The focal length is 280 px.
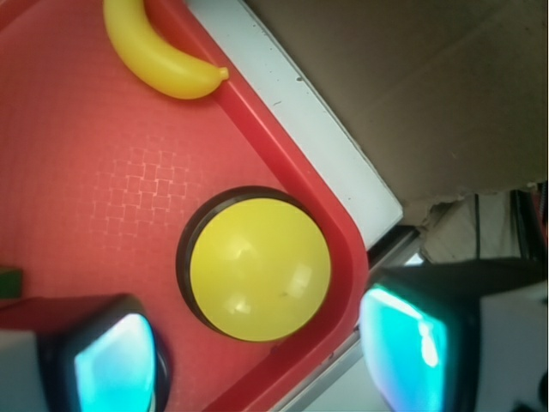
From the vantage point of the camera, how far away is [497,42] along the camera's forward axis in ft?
0.310

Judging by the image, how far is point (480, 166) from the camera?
135 millimetres

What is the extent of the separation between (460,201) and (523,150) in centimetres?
7.8

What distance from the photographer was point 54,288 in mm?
150

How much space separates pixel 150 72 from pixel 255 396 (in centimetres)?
18.9

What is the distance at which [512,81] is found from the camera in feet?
0.325

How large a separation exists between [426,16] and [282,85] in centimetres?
9.8

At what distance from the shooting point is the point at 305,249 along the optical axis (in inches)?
5.55

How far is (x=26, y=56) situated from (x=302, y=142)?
17.8cm

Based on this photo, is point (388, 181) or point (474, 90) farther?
point (388, 181)

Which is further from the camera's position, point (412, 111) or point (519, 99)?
point (412, 111)

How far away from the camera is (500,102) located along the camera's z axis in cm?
10.8

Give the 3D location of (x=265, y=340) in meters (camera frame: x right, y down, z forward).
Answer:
(0.002, 0.064, 0.138)

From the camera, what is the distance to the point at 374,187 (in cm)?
20.0

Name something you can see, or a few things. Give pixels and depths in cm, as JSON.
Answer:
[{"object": "yellow plastic toy banana", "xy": [159, 56], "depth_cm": 14.3}, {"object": "red textured plastic tray", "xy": [95, 197], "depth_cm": 15.7}]

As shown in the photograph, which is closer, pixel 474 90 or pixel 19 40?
pixel 474 90

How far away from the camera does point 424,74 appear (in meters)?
0.128

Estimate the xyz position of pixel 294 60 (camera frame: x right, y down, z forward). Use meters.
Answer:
(0.023, -0.102, 0.190)
